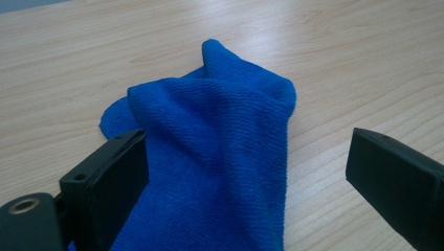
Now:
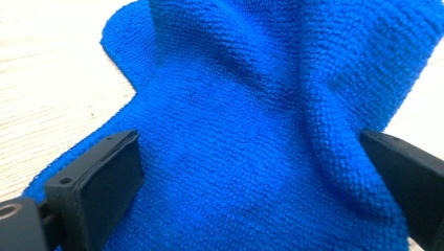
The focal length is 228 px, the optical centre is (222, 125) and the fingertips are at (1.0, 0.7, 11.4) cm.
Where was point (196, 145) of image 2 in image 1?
[160, 201]
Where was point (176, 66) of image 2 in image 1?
[152, 146]
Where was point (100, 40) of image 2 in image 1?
[99, 124]
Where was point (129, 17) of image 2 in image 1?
[120, 109]
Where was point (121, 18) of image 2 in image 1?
[115, 109]
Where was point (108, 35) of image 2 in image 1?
[105, 121]
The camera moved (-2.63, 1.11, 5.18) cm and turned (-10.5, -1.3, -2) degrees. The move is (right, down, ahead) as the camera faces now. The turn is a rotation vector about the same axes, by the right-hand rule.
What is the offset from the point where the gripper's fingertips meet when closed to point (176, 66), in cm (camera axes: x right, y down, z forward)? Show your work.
In image 1: (152, 146)
Lens distortion: small
Without the rotation = (152, 146) rotated by (10.5, 1.3, 2) degrees = (158, 102)
Parallax in y = 102 - 66 = 36 px
Pixels from centre = 102 - 125 = -23 px
Depth = (focal length × move down - pixels from centre × move ahead) / parallax = (228 × 1.11 - (-23) × 5.18) / 36 = (253.08 - (-119.14)) / 36 = 372.22 / 36 = 10.3 cm
Right of the camera = (x - centre x) × depth / focal length = (176 - 222) × 10.3 / 228 = -2.1 cm
Down from the camera = (y - centre y) × depth / focal length = (66 - 125) × 10.3 / 228 = -2.7 cm
Offset = (right, down, depth) - fingertips = (-2.1, -2.7, 10.3) - (1.0, 0.7, 11.4) = (-3.1, -3.4, -1.1) cm
Would closing now pinch that exact spot? no
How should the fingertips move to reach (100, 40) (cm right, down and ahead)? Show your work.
In image 1: (99, 124)
Lens distortion: small
Without the rotation = (99, 124) rotated by (10.5, 1.3, 2) degrees = (104, 78)
Parallax in y = 78 - 40 = 38 px
Pixels from centre = 78 - 125 = -47 px
Depth = (focal length × move down - pixels from centre × move ahead) / parallax = (228 × 1.11 - (-47) × 5.18) / 38 = (253.08 - (-243.46)) / 38 = 496.54 / 38 = 13.1 cm
Right of the camera = (x - centre x) × depth / focal length = (100 - 222) × 13.1 / 228 = -7.0 cm
Down from the camera = (y - centre y) × depth / focal length = (40 - 125) × 13.1 / 228 = -4.9 cm
Offset = (right, down, depth) - fingertips = (-7.0, -4.9, 13.1) - (1.0, 0.7, 11.4) = (-8.0, -5.6, 1.7) cm
Would closing now pinch that exact spot? no
